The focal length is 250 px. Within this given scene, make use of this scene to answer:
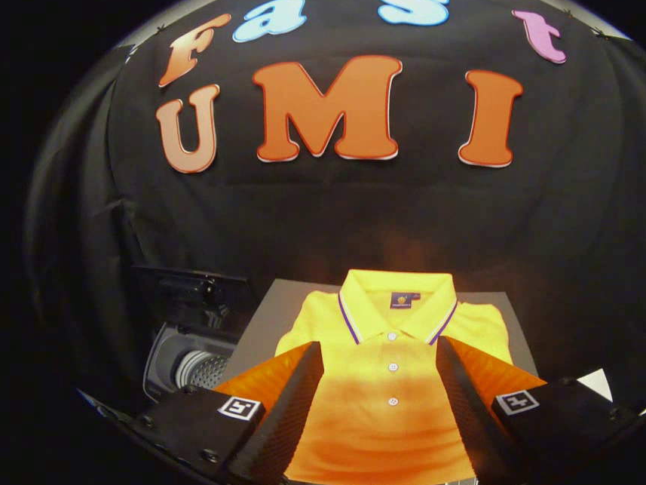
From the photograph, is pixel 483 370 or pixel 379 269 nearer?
pixel 483 370

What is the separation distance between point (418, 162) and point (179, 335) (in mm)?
782

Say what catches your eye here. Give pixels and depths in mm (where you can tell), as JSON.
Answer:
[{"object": "grey counter", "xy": [258, 327], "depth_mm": 313}, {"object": "perforated drum", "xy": [203, 368]}, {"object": "yellow polo shirt", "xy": [390, 357], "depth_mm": 214}]

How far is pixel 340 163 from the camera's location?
1.951ft

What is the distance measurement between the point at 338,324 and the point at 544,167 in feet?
2.258

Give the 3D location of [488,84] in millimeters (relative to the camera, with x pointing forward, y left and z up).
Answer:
(385, -374, 464)

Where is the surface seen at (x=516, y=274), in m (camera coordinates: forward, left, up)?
(0.597, -0.600, -0.119)

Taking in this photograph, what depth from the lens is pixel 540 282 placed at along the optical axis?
0.581m

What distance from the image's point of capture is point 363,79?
47.2 cm

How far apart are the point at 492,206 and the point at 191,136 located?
37.29 inches

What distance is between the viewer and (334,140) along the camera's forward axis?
0.571 meters

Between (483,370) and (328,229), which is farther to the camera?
(328,229)

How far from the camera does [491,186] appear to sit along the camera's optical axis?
1.668 ft

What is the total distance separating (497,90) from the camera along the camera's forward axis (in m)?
0.385

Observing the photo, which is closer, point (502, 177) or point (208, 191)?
point (502, 177)

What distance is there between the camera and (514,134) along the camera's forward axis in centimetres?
42.9

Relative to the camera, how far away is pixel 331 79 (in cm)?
49.2

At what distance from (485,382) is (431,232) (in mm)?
588
